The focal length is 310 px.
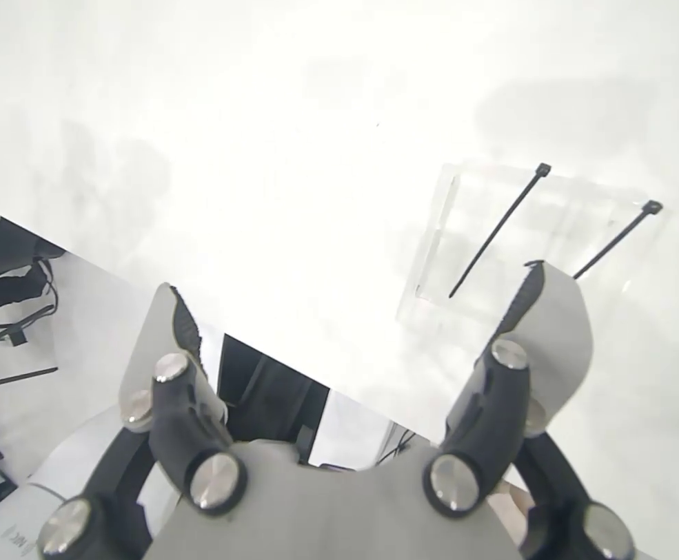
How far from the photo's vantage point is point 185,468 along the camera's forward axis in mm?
69

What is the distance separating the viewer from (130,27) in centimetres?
26.3

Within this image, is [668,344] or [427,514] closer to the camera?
[427,514]

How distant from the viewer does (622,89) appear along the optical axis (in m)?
0.14

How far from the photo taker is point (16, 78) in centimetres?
35.0

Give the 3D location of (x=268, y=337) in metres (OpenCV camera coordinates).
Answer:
(-0.066, 0.053, 0.300)

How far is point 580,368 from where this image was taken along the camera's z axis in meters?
0.08

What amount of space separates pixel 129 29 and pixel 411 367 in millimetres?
366

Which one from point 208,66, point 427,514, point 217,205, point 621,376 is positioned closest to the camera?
point 427,514

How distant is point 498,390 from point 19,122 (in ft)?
1.80

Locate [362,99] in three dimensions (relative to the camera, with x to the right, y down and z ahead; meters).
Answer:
(0.016, -0.121, 0.197)

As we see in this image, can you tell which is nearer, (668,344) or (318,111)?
(668,344)

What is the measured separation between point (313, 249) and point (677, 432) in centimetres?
25.6

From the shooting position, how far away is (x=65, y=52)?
1.000 ft

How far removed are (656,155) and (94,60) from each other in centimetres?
43.9

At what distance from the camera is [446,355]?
0.22 metres

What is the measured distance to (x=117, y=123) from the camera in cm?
30.8

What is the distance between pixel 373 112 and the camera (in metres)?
0.20

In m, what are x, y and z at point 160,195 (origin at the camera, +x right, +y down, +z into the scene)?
(-0.176, -0.085, 0.315)

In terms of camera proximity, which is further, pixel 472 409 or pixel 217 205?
pixel 217 205

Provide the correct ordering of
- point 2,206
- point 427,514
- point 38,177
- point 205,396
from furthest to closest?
point 2,206, point 38,177, point 205,396, point 427,514

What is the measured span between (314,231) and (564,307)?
18.8 centimetres

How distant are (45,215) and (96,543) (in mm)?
497
